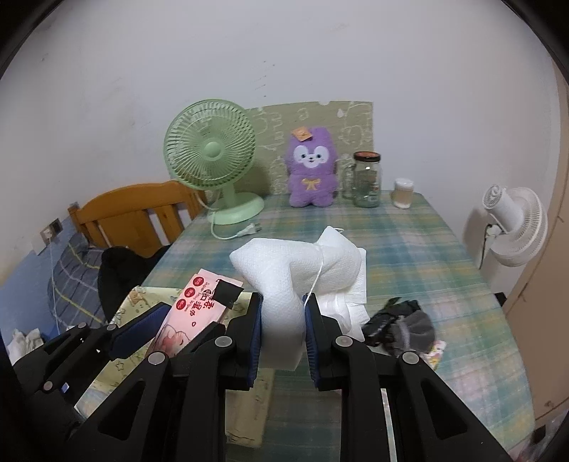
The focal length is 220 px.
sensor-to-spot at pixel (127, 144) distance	61.4 cm
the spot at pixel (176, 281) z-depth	40.5 cm
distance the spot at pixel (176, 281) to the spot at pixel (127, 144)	62.7 cm
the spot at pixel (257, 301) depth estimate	10.6 cm
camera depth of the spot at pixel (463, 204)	59.4 cm
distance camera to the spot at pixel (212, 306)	13.1 cm
